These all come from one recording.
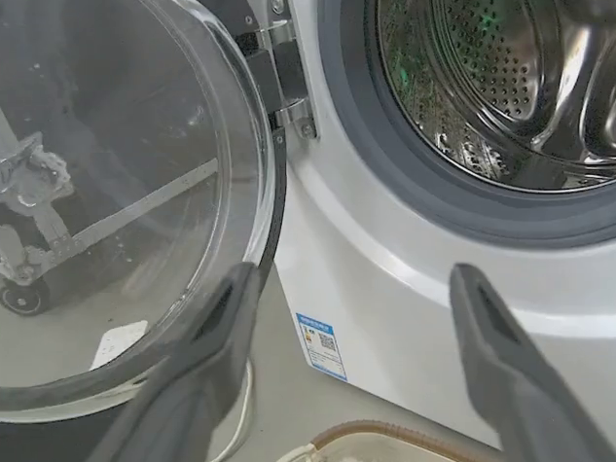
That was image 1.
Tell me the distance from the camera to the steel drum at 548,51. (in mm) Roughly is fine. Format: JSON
{"estimate_mm": 648}
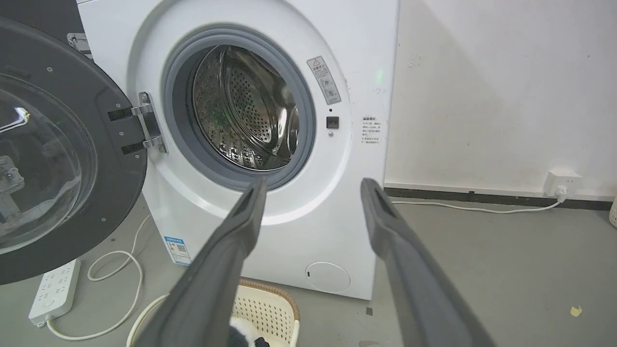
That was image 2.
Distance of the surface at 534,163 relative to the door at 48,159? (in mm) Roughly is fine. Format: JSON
{"estimate_mm": 1360}
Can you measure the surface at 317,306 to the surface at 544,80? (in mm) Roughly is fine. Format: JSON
{"estimate_mm": 989}
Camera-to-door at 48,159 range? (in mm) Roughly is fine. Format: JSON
{"estimate_mm": 393}
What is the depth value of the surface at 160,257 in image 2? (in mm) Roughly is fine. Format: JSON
{"estimate_mm": 795}
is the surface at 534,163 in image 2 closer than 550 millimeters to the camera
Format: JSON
{"estimate": false}
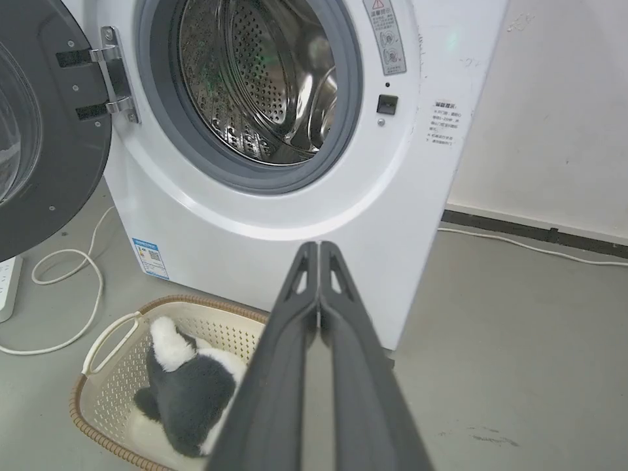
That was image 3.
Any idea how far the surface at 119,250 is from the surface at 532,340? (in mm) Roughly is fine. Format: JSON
{"estimate_mm": 1036}
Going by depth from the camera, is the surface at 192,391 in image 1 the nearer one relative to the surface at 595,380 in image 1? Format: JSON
{"estimate": true}
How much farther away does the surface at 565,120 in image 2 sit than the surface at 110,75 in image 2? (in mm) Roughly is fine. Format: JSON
{"estimate_mm": 281}
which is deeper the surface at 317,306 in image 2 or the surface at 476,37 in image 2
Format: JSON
{"estimate": "surface at 476,37 in image 2"}
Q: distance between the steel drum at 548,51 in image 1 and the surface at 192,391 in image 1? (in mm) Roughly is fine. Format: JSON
{"estimate_mm": 725}
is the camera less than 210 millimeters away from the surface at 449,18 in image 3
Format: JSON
{"estimate": false}
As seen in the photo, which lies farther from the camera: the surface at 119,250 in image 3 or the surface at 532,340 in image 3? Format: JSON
{"estimate": "surface at 119,250 in image 3"}
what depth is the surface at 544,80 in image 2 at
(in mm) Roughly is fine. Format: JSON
{"estimate_mm": 727}
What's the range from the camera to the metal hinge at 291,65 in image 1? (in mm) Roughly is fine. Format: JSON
{"estimate_mm": 467}
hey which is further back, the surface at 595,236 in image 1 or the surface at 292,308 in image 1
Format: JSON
{"estimate": "surface at 292,308 in image 1"}
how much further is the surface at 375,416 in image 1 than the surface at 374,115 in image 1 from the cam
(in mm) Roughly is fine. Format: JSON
{"estimate_mm": 184}
